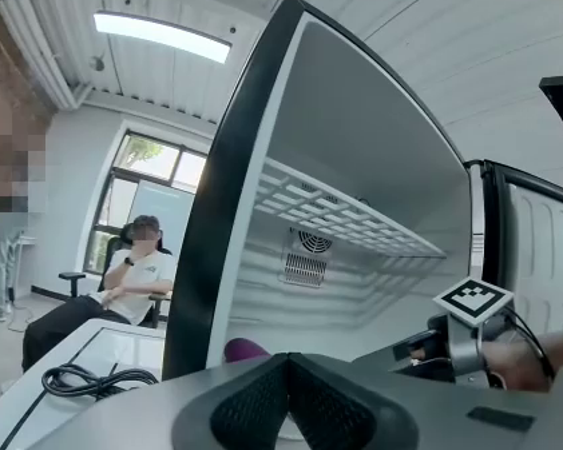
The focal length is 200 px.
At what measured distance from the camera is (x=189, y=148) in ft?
10.239

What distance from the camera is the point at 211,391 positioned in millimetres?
58

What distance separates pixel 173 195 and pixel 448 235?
2654 mm

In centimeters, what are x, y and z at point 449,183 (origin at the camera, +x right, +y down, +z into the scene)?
(31.8, -8.9, 32.1)

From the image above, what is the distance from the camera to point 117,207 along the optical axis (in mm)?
2577

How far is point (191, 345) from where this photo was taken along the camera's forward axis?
84 millimetres

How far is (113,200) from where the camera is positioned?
8.377ft

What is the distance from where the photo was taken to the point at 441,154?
280 millimetres

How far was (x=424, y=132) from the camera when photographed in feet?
0.837

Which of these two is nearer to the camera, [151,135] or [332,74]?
[332,74]

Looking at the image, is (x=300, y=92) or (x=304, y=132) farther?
(x=304, y=132)

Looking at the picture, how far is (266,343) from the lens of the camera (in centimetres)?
30.9

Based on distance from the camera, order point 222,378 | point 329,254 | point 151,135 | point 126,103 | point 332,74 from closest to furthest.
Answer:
point 222,378
point 332,74
point 329,254
point 126,103
point 151,135

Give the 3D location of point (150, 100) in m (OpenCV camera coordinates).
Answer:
(-1.867, -1.860, 2.467)

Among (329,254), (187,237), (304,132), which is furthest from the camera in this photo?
(329,254)

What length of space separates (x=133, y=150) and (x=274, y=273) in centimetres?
357.8

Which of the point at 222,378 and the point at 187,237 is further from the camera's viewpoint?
the point at 187,237

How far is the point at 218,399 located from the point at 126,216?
3.457 m

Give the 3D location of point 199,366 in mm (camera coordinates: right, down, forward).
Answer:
(-42, 71, 83)

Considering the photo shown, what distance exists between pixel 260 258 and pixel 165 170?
3301 mm

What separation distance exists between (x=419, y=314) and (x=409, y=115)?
0.332 meters

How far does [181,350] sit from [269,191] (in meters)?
0.165

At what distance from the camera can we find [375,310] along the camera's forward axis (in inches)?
15.37
